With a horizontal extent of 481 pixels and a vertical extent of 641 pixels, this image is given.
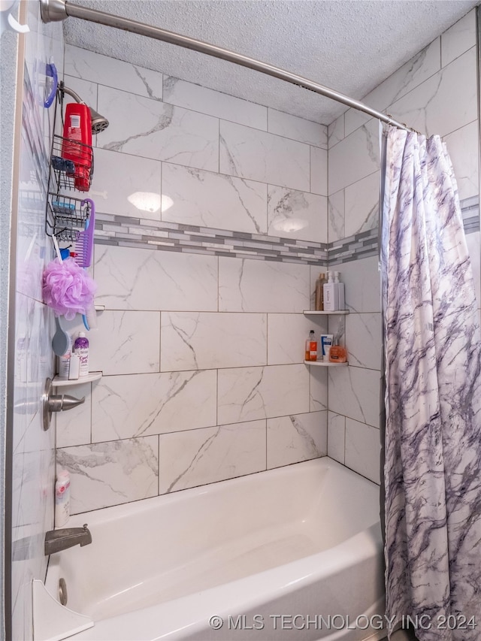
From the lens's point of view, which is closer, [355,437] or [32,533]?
[32,533]

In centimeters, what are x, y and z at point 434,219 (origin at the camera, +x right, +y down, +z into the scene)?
(73, -38, 119)

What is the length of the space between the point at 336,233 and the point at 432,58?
0.88 metres

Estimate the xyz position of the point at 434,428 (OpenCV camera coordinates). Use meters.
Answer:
(0.68, 0.38, 1.10)

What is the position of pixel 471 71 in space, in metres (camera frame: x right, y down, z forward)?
(0.94, -1.01, 1.29)

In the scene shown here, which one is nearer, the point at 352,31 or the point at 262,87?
the point at 352,31

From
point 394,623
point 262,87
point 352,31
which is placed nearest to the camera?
point 394,623

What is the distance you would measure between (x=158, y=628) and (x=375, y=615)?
0.87 metres

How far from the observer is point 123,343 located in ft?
4.98

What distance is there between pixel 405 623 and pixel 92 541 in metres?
1.30

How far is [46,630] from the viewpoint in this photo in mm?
808

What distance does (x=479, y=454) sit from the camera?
1104 mm

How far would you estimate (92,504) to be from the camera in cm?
147

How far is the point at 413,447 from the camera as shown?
1.12 m

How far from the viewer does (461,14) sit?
1.30m

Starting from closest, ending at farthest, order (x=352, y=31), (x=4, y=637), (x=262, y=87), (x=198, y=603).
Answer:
1. (x=4, y=637)
2. (x=198, y=603)
3. (x=352, y=31)
4. (x=262, y=87)

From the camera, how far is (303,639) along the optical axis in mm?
1061

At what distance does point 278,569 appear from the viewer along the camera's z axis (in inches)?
42.5

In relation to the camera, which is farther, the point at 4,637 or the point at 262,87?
the point at 262,87

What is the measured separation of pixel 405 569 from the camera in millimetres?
1180

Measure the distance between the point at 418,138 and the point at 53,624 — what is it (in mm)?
1970

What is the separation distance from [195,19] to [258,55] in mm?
347

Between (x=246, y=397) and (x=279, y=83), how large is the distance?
1707 millimetres
